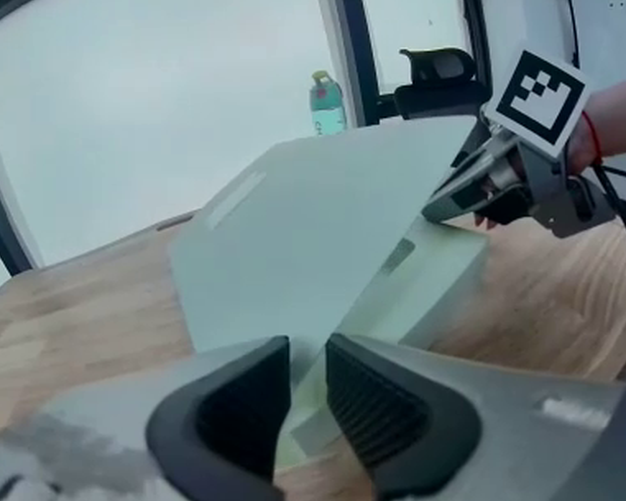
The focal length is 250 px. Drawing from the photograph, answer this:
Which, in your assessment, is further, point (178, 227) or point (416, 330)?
point (178, 227)

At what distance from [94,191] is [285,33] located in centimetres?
99.4

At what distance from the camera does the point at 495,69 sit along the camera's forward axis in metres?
1.015

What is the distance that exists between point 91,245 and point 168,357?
1.005m

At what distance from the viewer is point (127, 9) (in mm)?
491

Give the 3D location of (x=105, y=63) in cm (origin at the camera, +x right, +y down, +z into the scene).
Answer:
(-75.5, -65.1, 56.3)

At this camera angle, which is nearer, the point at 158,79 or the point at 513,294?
the point at 513,294

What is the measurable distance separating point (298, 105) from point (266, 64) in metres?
0.207

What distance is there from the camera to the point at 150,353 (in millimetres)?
245

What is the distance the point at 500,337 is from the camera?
192mm

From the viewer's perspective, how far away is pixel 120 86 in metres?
0.625

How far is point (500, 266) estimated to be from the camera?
0.260m

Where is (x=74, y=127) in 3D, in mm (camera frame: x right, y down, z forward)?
(-901, -429, 622)

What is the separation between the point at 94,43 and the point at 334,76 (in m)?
0.969

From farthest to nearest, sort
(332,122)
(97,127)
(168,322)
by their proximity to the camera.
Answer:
(97,127)
(332,122)
(168,322)

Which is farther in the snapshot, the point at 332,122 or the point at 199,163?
the point at 199,163

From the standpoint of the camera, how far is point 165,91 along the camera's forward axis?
27.32 inches

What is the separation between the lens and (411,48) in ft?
2.945

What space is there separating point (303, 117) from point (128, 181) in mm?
753

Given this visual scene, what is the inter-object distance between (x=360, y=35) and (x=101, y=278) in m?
1.169

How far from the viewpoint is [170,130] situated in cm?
76.8

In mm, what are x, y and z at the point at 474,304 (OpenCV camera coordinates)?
(161, 59, 229)

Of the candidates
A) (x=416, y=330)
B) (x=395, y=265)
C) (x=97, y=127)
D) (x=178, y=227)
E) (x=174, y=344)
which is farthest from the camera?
(x=97, y=127)
